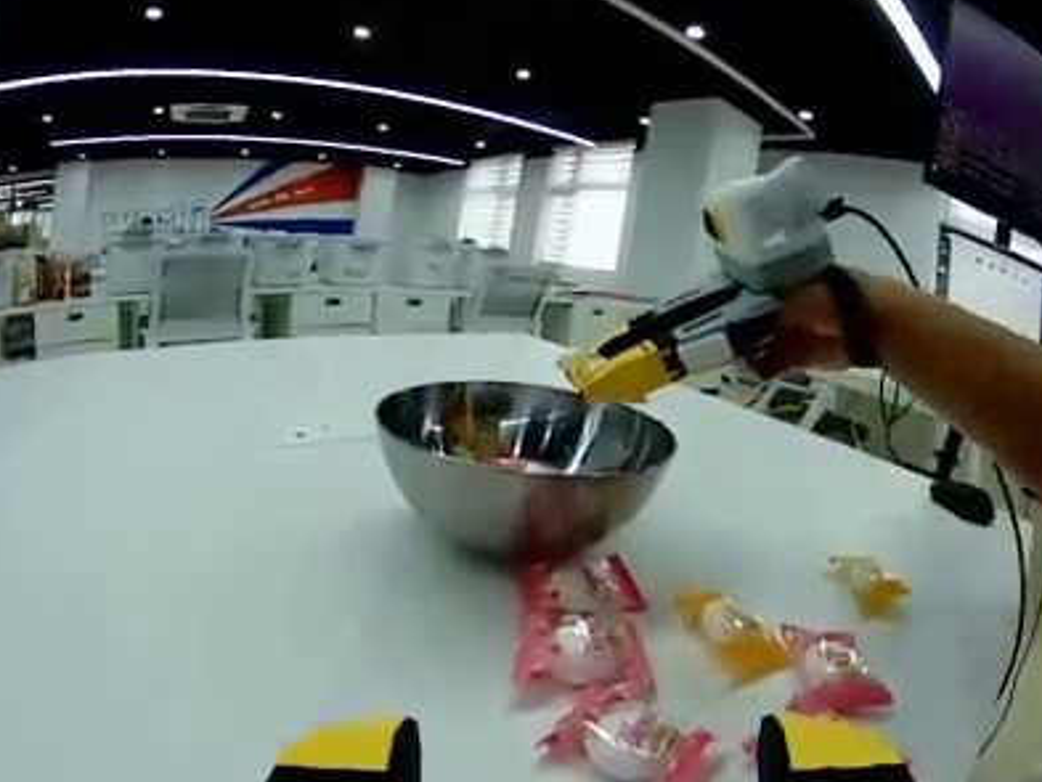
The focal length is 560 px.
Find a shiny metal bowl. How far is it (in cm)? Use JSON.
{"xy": [576, 486], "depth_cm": 29.1}
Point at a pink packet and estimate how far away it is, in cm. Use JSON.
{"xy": [611, 730], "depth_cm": 21.1}
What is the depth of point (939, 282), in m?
0.808
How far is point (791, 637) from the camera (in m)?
0.306
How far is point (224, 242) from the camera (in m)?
1.739
